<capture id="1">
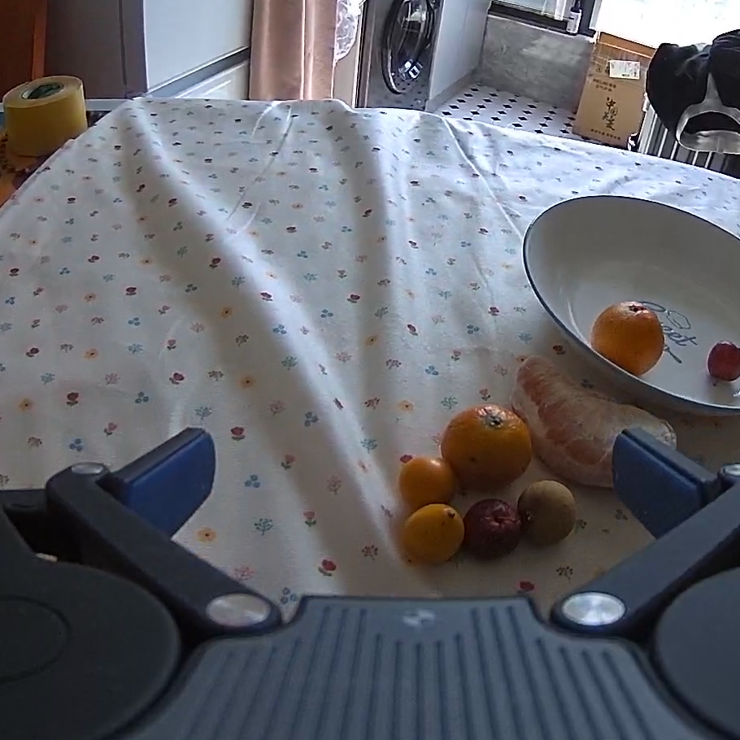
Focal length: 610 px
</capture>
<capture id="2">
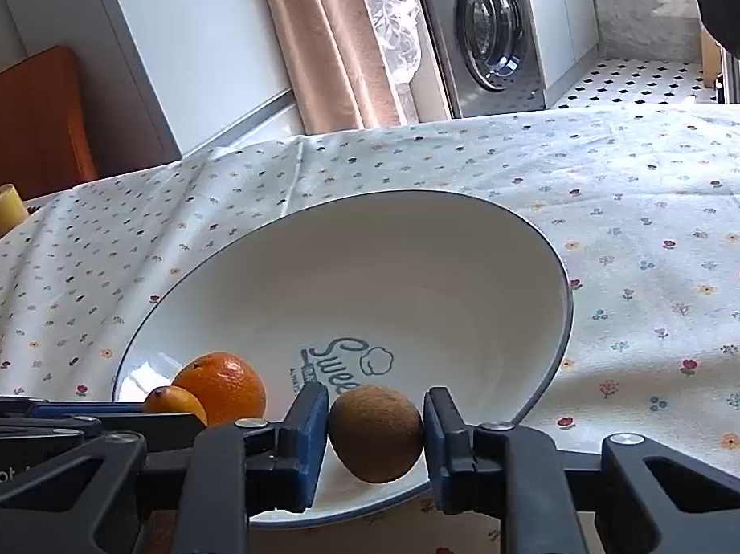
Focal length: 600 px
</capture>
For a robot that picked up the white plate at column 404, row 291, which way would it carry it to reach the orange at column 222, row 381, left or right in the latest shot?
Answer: left
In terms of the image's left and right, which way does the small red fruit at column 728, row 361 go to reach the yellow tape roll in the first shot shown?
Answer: left
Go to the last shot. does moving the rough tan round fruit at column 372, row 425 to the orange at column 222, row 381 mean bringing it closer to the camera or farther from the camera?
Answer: farther
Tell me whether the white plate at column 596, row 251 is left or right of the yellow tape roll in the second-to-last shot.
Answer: right
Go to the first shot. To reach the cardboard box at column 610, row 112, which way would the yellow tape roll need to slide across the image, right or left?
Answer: right
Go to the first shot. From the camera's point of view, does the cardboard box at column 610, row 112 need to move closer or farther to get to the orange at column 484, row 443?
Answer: closer
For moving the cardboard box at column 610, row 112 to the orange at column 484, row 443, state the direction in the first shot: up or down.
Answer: down
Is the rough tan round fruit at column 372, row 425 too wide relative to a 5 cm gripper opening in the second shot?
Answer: nope
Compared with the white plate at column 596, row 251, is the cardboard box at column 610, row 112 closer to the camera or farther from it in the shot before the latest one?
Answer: farther
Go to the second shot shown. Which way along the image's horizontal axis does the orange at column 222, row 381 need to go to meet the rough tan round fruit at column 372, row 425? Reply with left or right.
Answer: right
